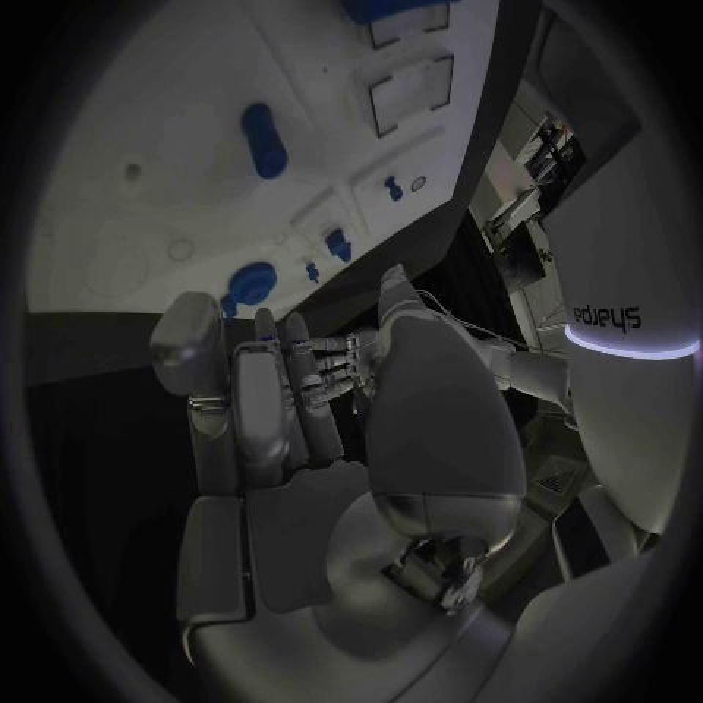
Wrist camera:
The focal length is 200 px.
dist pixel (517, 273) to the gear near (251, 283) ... 1640 millimeters
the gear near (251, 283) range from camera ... 204 millimeters
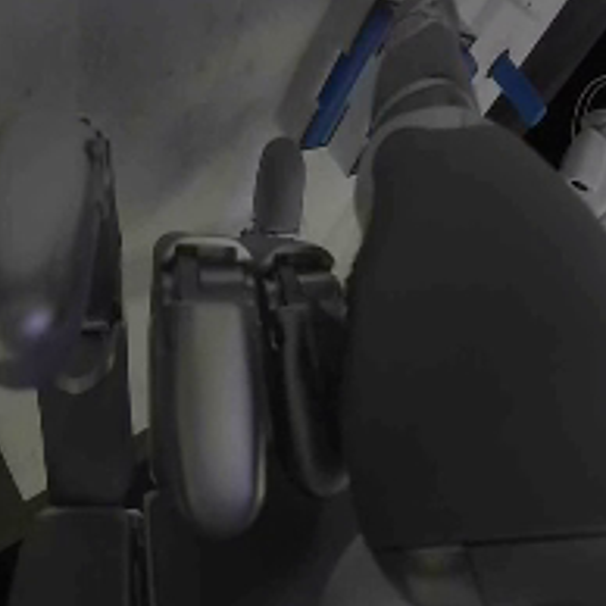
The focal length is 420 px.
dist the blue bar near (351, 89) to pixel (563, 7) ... 267 millimeters
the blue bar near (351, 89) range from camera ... 142 millimeters
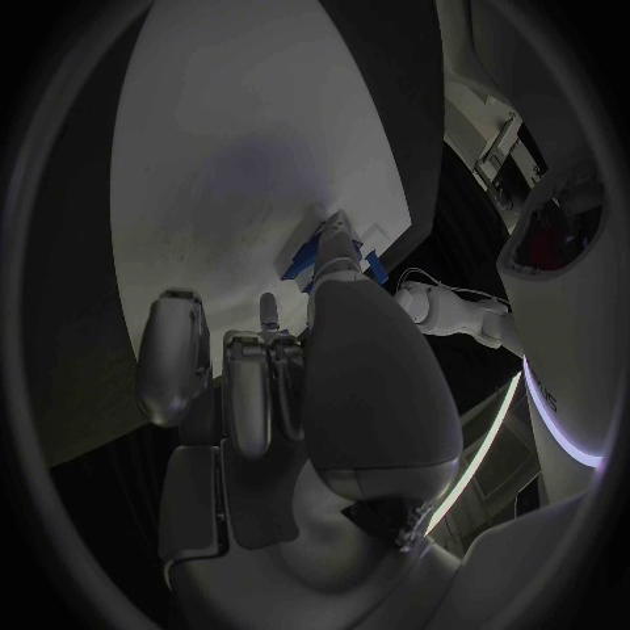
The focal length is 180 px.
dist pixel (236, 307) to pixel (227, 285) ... 37 millimeters
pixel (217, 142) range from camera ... 54 millimeters
